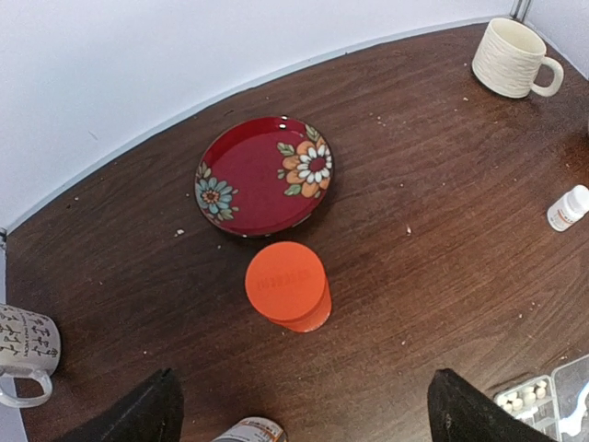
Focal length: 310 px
Someone sees this photo directly on a screen. Which half, right or left, should they look at to find the mug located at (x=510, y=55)?
right
If a curtain were drawn across the photo starting from the left edge, would the mug be hidden before the centre is?
no
